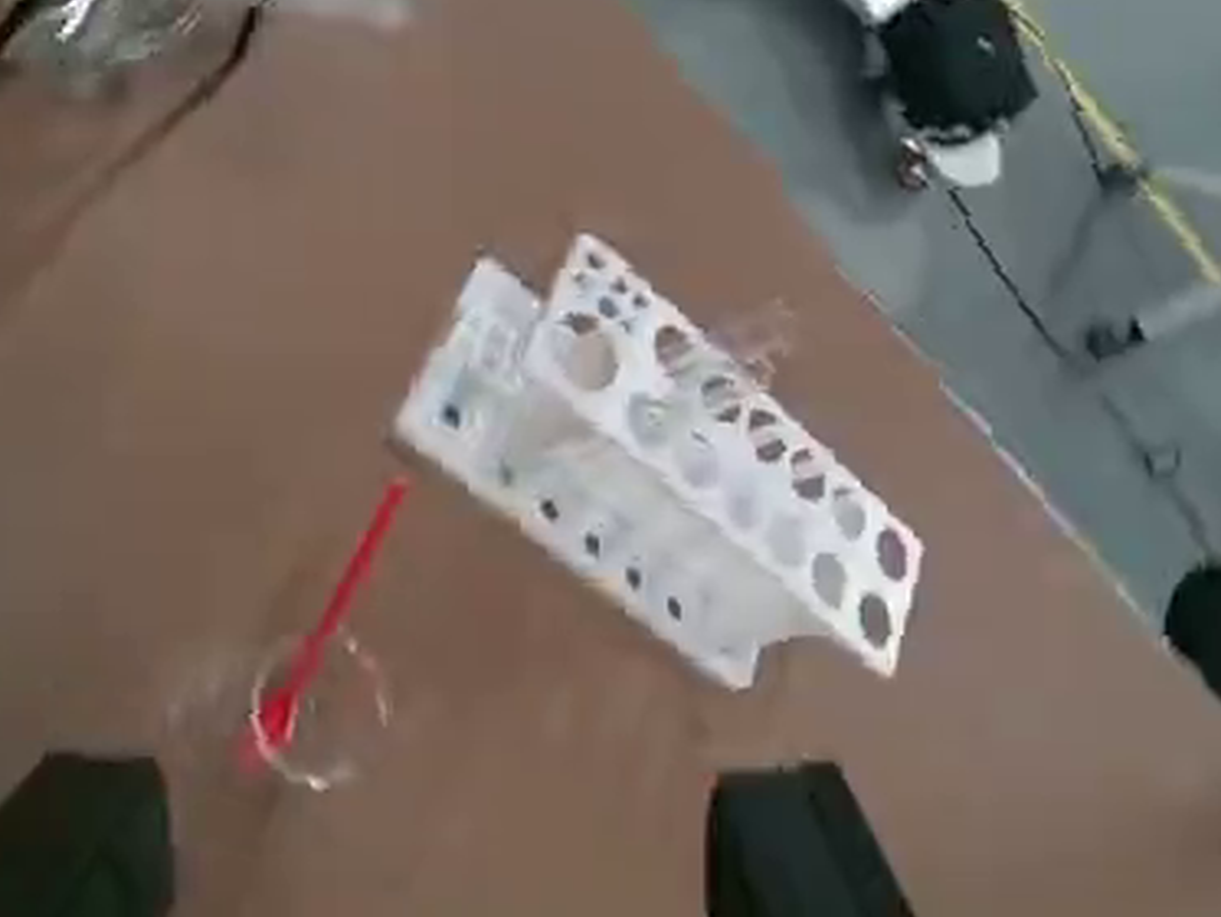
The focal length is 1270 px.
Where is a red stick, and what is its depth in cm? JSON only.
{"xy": [276, 715], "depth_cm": 46.5}
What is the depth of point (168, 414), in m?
0.473
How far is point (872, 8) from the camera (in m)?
2.094
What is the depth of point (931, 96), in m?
2.009
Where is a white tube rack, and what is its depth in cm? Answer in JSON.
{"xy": [590, 414], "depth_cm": 47.4}
